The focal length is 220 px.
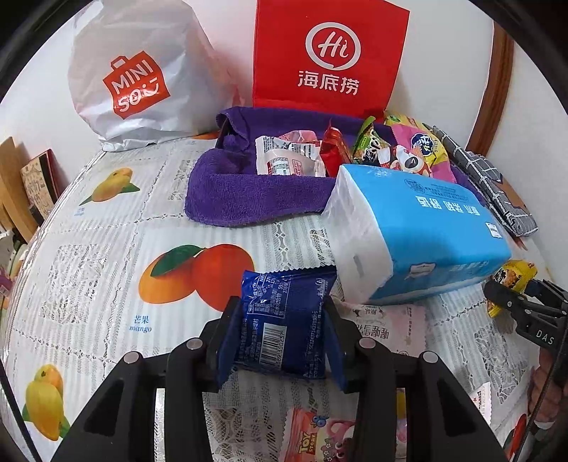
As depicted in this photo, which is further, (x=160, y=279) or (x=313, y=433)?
(x=160, y=279)

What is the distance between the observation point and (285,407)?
91mm

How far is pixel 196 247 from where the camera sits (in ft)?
0.496

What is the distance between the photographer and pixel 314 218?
0.589 ft

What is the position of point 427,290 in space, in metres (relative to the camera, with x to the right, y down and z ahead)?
(0.096, 0.028, 0.116)

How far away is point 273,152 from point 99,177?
9.36 inches

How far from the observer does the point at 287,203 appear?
0.530 ft

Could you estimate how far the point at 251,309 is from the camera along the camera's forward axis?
0.105 metres

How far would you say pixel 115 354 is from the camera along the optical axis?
9.3 centimetres

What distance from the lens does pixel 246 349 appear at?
10.0 centimetres

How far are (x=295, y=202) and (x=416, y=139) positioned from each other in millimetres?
214

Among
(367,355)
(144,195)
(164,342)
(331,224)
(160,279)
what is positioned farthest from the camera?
(144,195)

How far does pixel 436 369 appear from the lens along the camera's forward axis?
0.054m

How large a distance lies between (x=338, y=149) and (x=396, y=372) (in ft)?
0.569

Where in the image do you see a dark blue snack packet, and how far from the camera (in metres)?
(284, 320), 0.102 metres

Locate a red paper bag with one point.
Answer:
(327, 53)

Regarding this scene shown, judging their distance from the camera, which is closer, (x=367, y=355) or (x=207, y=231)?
(x=367, y=355)

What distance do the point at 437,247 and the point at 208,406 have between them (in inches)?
5.74

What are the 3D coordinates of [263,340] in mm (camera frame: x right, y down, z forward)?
(-8, 46, 100)

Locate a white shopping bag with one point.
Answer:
(135,78)

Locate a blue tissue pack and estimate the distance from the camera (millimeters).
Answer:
(419,235), 97 millimeters

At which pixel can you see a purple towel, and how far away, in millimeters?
(227, 199), 151 millimeters
